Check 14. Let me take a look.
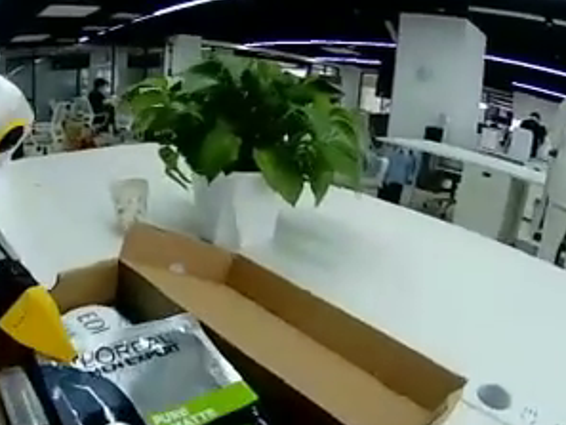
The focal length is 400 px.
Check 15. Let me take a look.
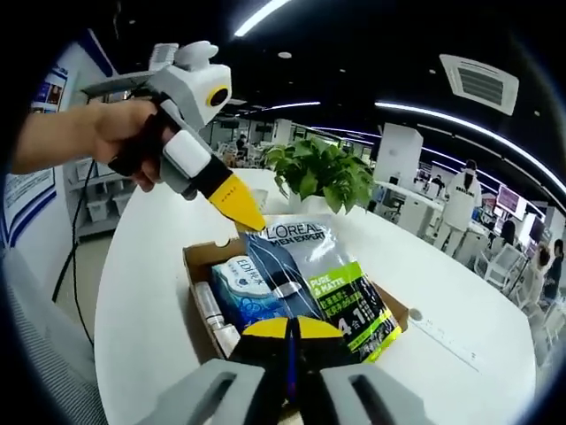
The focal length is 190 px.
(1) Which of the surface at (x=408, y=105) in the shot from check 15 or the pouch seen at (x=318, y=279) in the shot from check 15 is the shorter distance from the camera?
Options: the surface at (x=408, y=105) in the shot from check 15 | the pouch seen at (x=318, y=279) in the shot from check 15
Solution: the pouch seen at (x=318, y=279) in the shot from check 15
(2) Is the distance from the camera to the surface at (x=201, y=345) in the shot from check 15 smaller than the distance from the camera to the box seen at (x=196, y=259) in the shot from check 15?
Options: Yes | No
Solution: Yes
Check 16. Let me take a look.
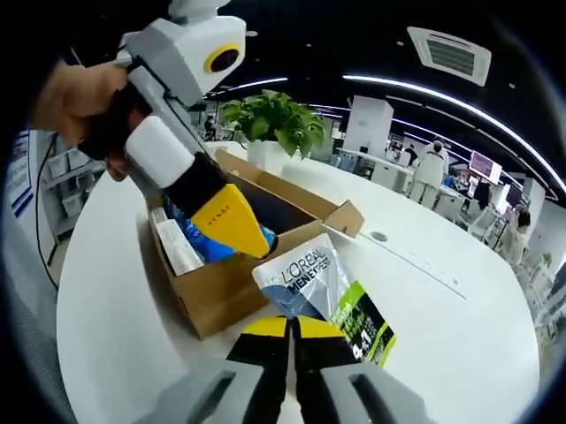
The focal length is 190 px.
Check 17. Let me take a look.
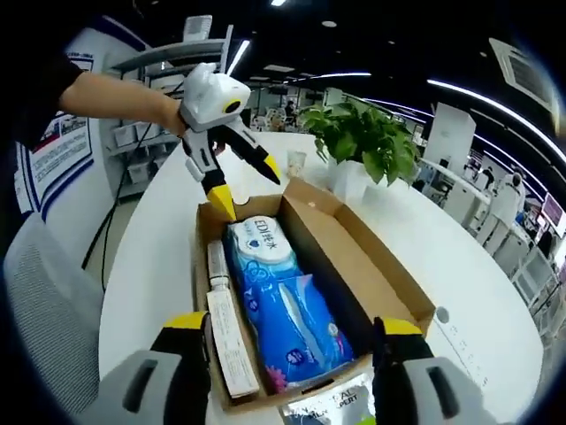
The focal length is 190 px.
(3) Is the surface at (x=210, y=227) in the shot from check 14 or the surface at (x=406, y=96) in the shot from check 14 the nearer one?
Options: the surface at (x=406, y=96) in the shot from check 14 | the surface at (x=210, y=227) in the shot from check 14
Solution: the surface at (x=210, y=227) in the shot from check 14
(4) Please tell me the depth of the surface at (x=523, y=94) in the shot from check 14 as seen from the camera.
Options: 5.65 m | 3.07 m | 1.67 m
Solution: 5.65 m
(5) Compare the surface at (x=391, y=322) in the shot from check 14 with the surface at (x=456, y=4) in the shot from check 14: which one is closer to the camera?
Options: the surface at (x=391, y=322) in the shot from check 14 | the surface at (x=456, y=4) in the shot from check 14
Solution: the surface at (x=391, y=322) in the shot from check 14
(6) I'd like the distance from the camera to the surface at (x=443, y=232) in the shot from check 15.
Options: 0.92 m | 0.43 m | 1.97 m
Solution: 1.97 m
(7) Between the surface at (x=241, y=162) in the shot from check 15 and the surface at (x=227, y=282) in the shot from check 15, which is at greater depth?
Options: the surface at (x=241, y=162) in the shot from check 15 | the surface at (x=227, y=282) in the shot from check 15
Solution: the surface at (x=241, y=162) in the shot from check 15
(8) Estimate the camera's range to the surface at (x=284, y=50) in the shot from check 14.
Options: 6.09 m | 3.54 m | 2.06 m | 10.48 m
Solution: 6.09 m
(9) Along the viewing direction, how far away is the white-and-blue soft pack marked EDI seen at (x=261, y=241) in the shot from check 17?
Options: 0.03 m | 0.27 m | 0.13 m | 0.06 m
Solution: 0.27 m
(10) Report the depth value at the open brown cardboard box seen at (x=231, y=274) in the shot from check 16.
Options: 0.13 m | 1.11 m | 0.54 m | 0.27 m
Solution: 0.13 m
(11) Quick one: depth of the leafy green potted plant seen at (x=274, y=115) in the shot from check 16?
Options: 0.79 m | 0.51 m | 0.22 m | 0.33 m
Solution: 0.51 m
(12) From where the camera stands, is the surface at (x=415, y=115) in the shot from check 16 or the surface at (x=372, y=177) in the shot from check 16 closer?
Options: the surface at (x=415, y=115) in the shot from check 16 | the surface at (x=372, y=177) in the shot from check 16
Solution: the surface at (x=372, y=177) in the shot from check 16
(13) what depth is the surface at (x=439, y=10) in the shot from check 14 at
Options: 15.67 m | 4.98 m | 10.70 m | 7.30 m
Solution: 4.98 m
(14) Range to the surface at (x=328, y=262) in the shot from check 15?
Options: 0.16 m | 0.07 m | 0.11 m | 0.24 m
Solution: 0.16 m
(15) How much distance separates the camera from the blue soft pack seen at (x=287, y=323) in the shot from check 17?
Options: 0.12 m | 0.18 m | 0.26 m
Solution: 0.18 m
